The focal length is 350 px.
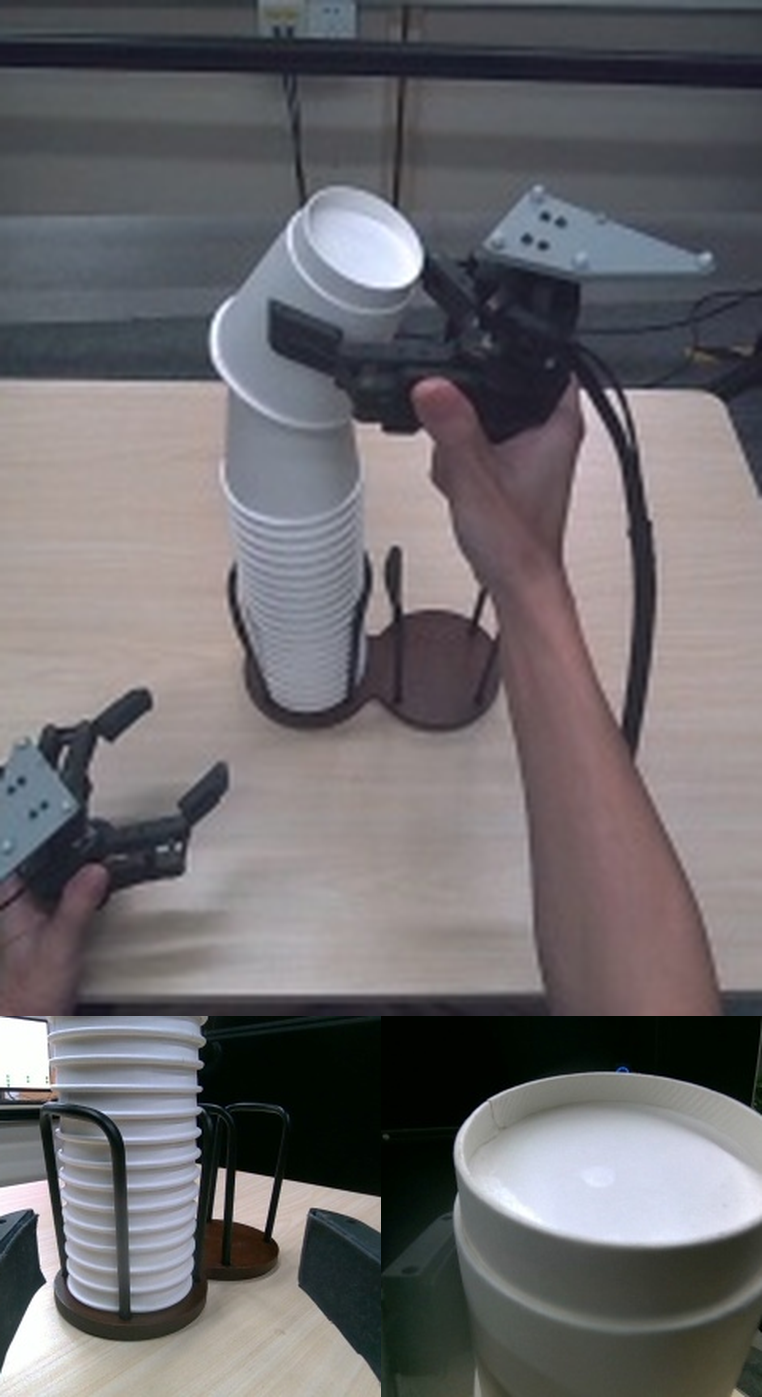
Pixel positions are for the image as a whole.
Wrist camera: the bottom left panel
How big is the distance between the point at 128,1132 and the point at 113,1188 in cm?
2.9

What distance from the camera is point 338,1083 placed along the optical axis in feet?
3.943

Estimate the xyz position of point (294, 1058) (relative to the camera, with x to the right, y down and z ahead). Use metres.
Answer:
(0.360, -0.526, 1.288)

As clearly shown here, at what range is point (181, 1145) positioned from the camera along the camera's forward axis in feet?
0.621

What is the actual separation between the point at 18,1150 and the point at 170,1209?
153.7 cm

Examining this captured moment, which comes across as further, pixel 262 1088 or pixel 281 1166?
pixel 262 1088

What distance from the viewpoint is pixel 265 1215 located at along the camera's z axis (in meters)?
0.443

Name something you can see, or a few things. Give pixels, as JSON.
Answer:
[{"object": "black wire uprights", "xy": [120, 1207]}]

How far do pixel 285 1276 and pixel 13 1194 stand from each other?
0.378 metres

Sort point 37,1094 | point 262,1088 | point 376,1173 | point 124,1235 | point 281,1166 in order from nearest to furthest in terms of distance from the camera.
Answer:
1. point 124,1235
2. point 281,1166
3. point 376,1173
4. point 262,1088
5. point 37,1094

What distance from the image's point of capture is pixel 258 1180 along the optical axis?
606 mm

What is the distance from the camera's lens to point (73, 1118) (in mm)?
159

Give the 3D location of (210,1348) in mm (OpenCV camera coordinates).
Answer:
(10, 81, 201)

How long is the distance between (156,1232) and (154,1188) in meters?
0.026

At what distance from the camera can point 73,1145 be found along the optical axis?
179mm

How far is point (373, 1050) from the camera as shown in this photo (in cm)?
112.2

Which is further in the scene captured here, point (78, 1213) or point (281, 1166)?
point (281, 1166)

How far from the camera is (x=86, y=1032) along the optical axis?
0.508ft
